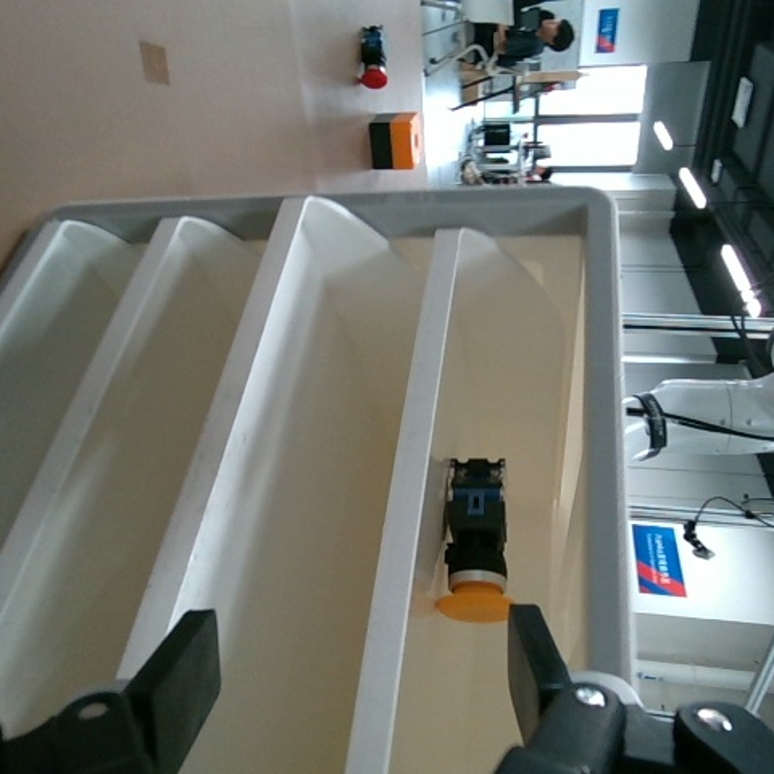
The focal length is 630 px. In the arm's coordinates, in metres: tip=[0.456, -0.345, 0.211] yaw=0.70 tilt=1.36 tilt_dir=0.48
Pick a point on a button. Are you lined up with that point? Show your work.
Button: pixel (473, 550)
Where the gripper would land if lowered straight down: left of the picture
Gap right in the picture ~ 0.107 m
Gap up in the picture ~ -0.039 m
Picture right, in the arm's axes = (cos(yaw), sin(yaw)) = (cos(0.70), sin(0.70)) = (0.765, 0.644)
Picture up, in the arm's axes = (-sin(yaw), cos(yaw)) = (-0.644, 0.765)
Move = gap right * picture right + gap up * picture up = 0.107 * (0.765, 0.644) + (-0.039) * (-0.644, 0.765) = (0.107, 0.039) m
Target = tip + move = (0.456, -0.345) + (0.107, 0.039) = (0.563, -0.306) m
Length of the move = sqrt(0.107**2 + 0.039**2) = 0.114 m
Lined up (within 0.02 m)? 0.114 >= 0.02, so no
